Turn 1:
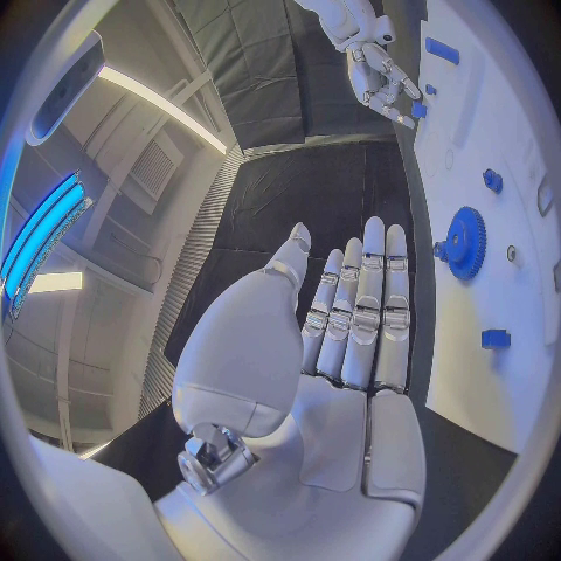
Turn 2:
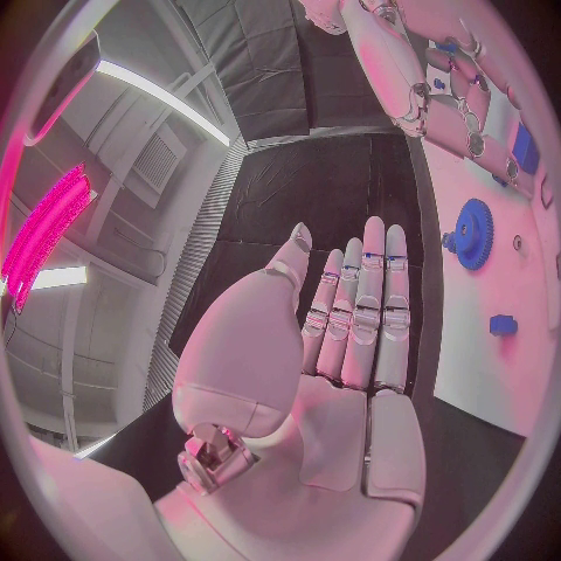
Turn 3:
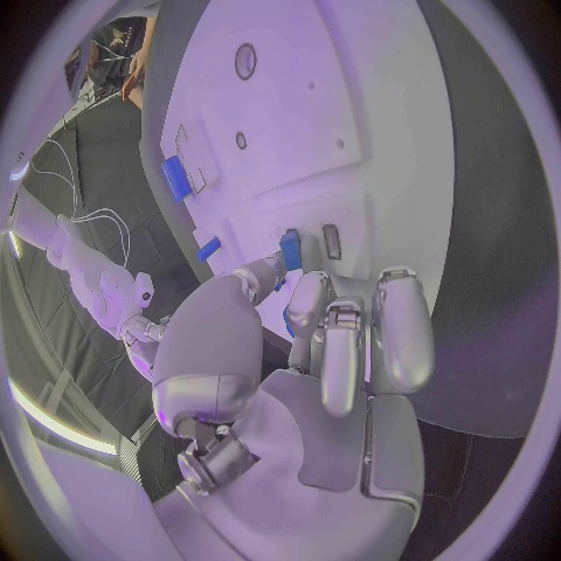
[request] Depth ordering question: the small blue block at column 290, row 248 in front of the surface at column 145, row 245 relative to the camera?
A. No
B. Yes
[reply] B. Yes
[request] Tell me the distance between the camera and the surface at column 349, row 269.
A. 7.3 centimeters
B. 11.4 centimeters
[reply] B. 11.4 centimeters
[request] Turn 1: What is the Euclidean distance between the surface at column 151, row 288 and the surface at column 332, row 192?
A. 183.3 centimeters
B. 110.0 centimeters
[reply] A. 183.3 centimeters
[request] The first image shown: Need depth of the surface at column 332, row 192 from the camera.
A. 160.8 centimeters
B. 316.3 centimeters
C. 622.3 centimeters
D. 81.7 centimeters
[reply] D. 81.7 centimeters
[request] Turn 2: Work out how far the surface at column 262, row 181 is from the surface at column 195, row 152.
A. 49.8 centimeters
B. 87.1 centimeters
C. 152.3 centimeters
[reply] C. 152.3 centimeters
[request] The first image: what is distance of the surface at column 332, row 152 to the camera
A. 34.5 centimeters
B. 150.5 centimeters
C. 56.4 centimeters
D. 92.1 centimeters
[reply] D. 92.1 centimeters
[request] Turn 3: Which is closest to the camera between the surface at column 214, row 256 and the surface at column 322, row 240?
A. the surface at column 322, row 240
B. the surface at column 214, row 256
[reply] A. the surface at column 322, row 240
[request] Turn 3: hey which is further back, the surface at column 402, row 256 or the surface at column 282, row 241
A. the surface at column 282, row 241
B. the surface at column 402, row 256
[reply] A. the surface at column 282, row 241
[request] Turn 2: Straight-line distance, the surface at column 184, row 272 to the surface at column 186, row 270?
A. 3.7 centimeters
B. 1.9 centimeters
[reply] A. 3.7 centimeters
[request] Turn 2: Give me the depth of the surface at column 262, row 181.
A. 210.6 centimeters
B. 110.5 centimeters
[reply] B. 110.5 centimeters
